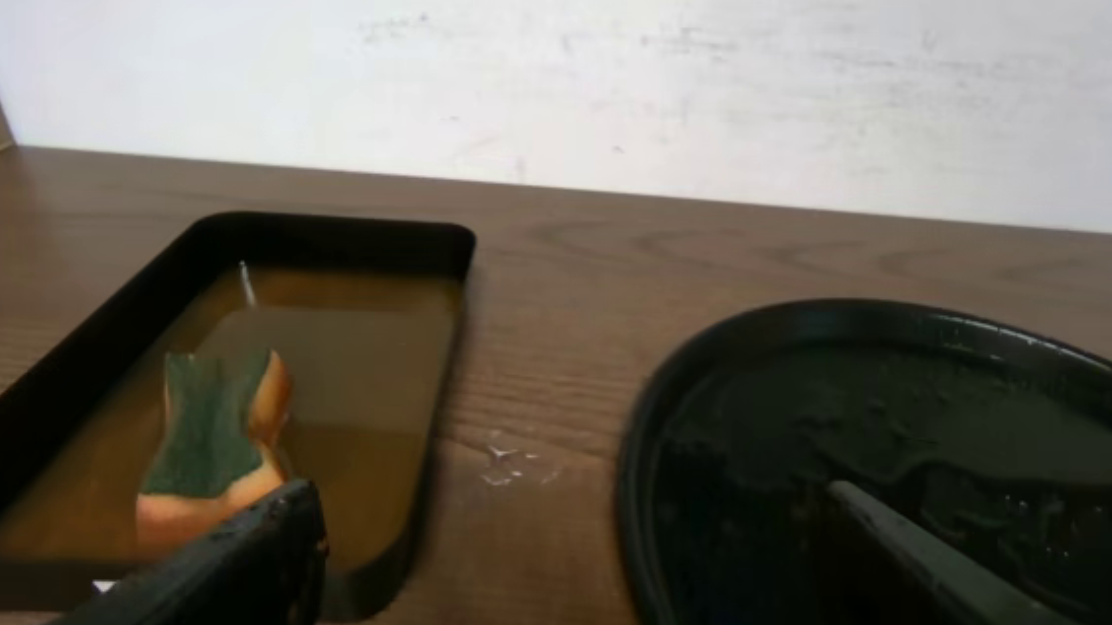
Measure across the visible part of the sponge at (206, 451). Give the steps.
Physical size ~ 4.7 cm
Edge pixels: (158, 449), (276, 456)
Apparent size = sqrt((276 - 158)**2 + (456 - 449)**2) = 118 px
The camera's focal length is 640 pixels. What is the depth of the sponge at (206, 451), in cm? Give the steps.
Distance from the camera = focal length * physical size / apparent size = 640 * 4.7 / 118 = 25.5 cm
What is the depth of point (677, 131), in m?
0.584
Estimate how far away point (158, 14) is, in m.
0.552
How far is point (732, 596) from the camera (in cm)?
26.0
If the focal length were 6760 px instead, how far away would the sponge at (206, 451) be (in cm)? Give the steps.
Distance from the camera = focal length * physical size / apparent size = 6760 * 4.7 / 118 = 269.3 cm
